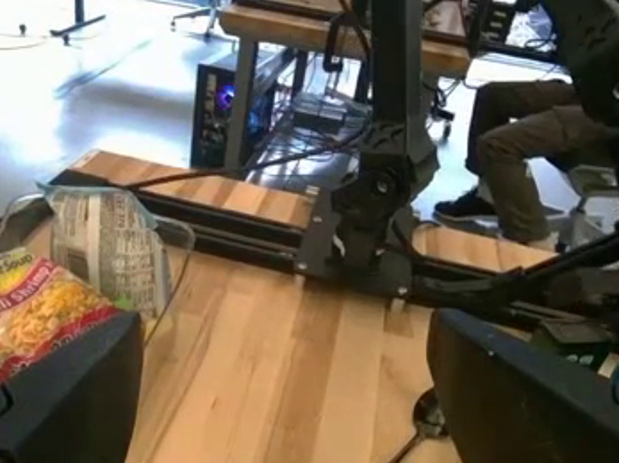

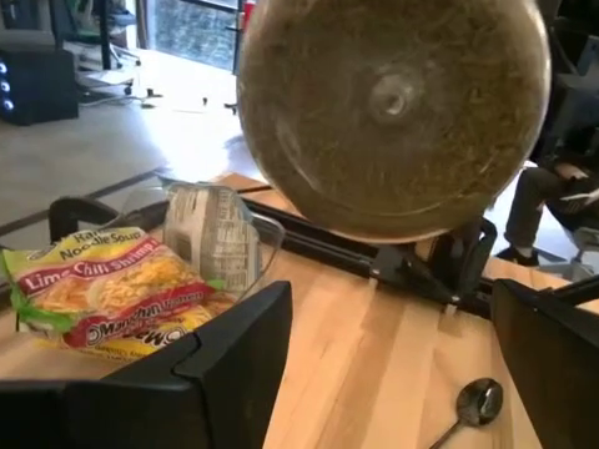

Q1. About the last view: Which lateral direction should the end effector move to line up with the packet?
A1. left

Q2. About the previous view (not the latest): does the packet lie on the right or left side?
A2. left

